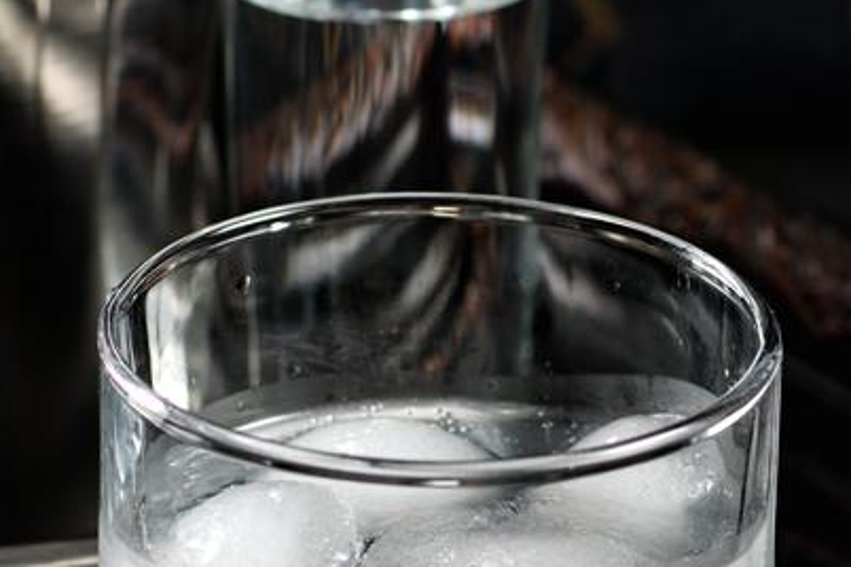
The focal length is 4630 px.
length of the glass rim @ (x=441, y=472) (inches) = 3.0
